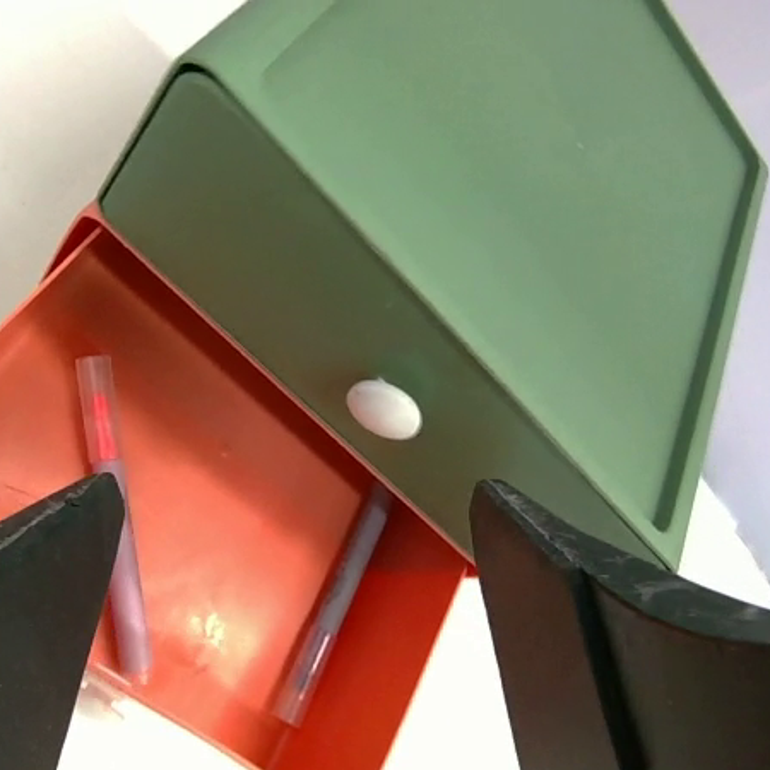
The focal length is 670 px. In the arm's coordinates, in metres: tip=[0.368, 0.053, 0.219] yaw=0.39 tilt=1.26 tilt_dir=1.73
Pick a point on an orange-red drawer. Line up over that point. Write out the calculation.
Orange-red drawer: at (245, 491)
Where the gripper would land: (55, 557)
Offset right in the picture ~ 0.053 m
Offset up in the picture ~ 0.024 m
Picture right, in the arm's axes = (cos(yaw), sin(yaw)) = (cos(0.39), sin(0.39)) = (0.925, 0.380)
Picture up, in the arm's axes = (-sin(yaw), cos(yaw)) = (-0.380, 0.925)
Move = offset right * picture right + offset up * picture up = 0.053 * (0.925, 0.380) + 0.024 * (-0.380, 0.925) = (0.040, 0.042) m
New position = tip + move = (0.368, 0.053) + (0.040, 0.042) = (0.408, 0.095) m
Distance to move = sqrt(0.040**2 + 0.042**2) = 0.058 m
Lined up to begin with (within 0.02 m)? 0.058 >= 0.02, so no
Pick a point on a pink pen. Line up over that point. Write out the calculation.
Pink pen: at (93, 368)
Where the gripper would land: (55, 557)
Offset right in the picture ~ -0.017 m, ignoring height (the point only appears right of the landing spot because of the viewpoint)
Offset up in the picture ~ 0.060 m
Picture right, in the arm's axes = (cos(yaw), sin(yaw)) = (cos(0.39), sin(0.39)) = (0.925, 0.380)
Picture up, in the arm's axes = (-sin(yaw), cos(yaw)) = (-0.380, 0.925)
Move = offset right * picture right + offset up * picture up = -0.017 * (0.925, 0.380) + 0.060 * (-0.380, 0.925) = (-0.039, 0.049) m
New position = tip + move = (0.368, 0.053) + (-0.039, 0.049) = (0.329, 0.102) m
Distance to move = sqrt((-0.039)**2 + 0.049**2) = 0.063 m
Lined up to begin with (within 0.02 m)? 0.063 >= 0.02, so no
